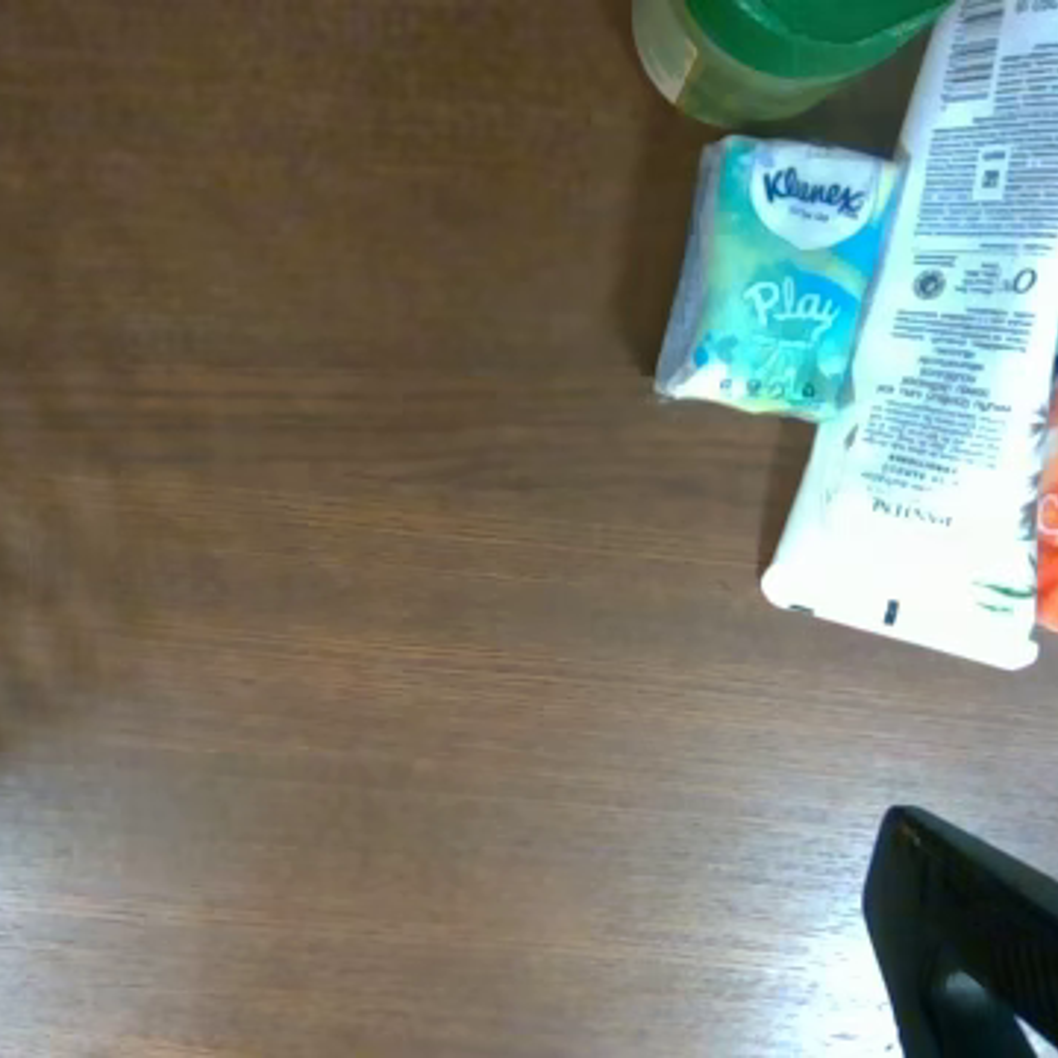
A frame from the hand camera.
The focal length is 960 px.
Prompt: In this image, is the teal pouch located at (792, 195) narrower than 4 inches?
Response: yes

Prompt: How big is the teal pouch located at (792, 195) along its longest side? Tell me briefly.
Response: Roughly 2.9 inches at its longest.

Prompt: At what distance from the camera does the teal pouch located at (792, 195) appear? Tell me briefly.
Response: About 10.2 inches from the camera.

